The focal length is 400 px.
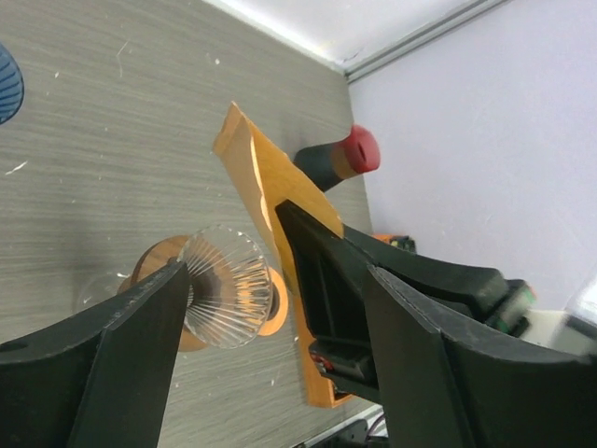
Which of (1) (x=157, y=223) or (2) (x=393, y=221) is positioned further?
(2) (x=393, y=221)

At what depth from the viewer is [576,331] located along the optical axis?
119 millimetres

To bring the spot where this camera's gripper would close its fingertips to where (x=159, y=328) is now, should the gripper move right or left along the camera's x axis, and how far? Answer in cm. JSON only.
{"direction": "left", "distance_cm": 3.0}

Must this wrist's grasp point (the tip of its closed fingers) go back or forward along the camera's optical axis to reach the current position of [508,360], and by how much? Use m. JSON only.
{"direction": "back", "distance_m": 0.087}

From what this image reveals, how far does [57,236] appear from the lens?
1.319ft

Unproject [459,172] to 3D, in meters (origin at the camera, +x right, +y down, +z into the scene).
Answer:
(0.323, -0.104, 0.827)

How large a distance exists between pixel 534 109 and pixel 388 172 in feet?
0.984

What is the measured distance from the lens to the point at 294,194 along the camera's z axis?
22.1 cm

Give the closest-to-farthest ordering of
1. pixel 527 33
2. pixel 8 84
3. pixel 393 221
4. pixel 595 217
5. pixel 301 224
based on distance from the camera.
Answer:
pixel 301 224, pixel 8 84, pixel 595 217, pixel 527 33, pixel 393 221

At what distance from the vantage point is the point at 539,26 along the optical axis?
74.4 centimetres

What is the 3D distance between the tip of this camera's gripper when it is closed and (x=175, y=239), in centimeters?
21.7

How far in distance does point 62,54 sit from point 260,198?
39.6cm

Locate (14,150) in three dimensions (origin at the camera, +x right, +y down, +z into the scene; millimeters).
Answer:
(-285, -73, 389)

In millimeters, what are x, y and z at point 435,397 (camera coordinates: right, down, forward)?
(28, 35, 82)

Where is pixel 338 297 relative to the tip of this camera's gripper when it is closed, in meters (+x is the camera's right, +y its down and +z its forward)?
(0.030, 0.020, 0.067)

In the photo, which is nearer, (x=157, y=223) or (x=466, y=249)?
(x=157, y=223)

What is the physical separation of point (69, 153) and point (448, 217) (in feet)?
2.278

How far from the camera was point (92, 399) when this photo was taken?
0.238ft

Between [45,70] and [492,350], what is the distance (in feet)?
1.682

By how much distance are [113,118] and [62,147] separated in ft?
0.254

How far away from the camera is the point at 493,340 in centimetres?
8.1

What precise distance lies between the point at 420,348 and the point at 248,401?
50.5 cm

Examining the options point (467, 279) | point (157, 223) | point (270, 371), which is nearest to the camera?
point (467, 279)

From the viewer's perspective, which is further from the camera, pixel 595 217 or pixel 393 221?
pixel 393 221

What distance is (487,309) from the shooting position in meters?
0.167

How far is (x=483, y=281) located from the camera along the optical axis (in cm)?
17.0

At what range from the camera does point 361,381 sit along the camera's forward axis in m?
0.194
